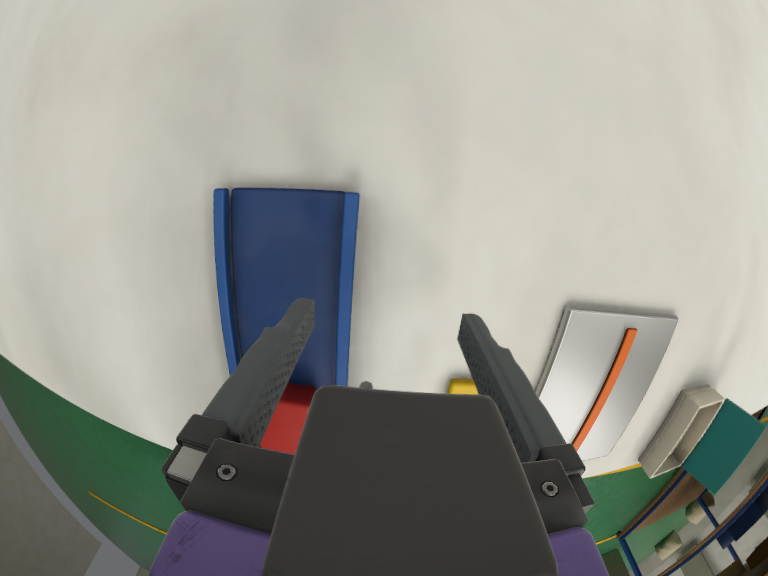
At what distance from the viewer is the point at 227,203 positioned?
0.20m

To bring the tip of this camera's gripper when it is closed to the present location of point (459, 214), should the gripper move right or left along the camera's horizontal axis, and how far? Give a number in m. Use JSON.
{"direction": "right", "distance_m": 0.054}

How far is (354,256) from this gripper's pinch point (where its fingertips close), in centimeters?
6.4

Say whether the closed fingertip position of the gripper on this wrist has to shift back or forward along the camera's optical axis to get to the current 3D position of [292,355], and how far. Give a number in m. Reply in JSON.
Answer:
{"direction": "back", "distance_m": 0.045}

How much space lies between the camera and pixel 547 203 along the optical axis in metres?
0.21

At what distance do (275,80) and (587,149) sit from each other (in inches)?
9.93

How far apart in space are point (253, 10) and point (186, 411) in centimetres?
41.8

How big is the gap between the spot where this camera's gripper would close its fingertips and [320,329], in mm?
92

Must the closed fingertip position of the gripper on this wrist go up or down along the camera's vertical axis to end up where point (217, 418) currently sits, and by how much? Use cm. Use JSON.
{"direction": "down", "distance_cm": 1.9}

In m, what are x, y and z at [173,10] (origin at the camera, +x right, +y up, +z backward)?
(-0.195, 0.256, -0.151)

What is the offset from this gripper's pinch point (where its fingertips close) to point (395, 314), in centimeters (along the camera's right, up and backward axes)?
(0.7, -0.4, -7.9)

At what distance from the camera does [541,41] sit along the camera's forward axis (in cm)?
16.7

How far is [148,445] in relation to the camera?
1.48 metres

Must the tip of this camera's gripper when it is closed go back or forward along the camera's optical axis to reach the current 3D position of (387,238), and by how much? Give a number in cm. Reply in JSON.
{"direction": "forward", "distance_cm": 5.8}

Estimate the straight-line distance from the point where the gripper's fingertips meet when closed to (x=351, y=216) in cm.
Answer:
7.7

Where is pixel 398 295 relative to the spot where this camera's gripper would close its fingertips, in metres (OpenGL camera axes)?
(0.009, 0.012, -0.073)

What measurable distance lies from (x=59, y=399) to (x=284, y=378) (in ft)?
10.59

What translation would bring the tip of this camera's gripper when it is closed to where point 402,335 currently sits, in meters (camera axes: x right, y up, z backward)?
(0.013, -0.022, -0.085)

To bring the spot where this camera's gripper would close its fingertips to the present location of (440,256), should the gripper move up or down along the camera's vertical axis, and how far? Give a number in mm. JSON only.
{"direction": "up", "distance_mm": 42}

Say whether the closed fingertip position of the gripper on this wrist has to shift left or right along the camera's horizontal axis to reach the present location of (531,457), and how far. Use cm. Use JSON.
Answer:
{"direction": "right", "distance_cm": 4.0}
